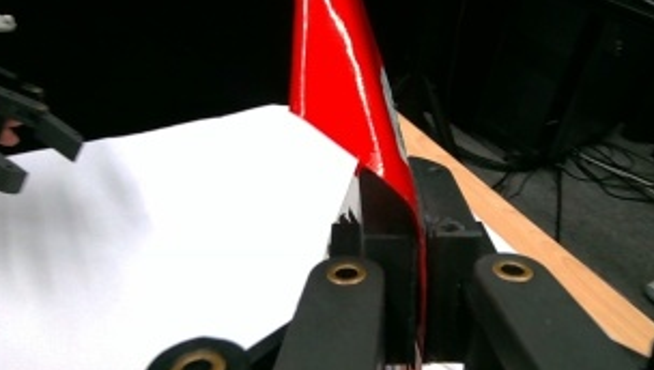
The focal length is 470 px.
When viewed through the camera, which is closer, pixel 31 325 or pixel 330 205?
pixel 31 325

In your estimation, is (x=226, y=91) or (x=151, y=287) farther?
(x=226, y=91)

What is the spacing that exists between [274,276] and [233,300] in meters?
0.042

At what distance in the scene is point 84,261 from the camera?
438mm

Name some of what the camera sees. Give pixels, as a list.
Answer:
- packet (340, 67)

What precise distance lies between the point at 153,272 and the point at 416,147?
1.239 feet

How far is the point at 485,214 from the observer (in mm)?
548

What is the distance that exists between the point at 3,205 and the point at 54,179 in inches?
2.05

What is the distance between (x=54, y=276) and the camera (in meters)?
0.424

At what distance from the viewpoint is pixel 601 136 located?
6.280ft

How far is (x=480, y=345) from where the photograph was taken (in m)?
0.072

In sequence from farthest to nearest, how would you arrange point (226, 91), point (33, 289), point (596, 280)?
point (226, 91) → point (596, 280) → point (33, 289)

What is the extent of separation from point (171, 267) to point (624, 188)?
1.803 meters

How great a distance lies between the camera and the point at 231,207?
50.7 centimetres

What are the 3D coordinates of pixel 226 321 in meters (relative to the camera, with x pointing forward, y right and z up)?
(0.401, -0.082, -0.113)

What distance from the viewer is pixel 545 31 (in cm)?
143.0

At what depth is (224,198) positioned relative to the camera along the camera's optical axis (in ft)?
1.695

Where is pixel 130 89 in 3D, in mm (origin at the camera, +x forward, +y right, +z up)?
(1144, -469, 231)
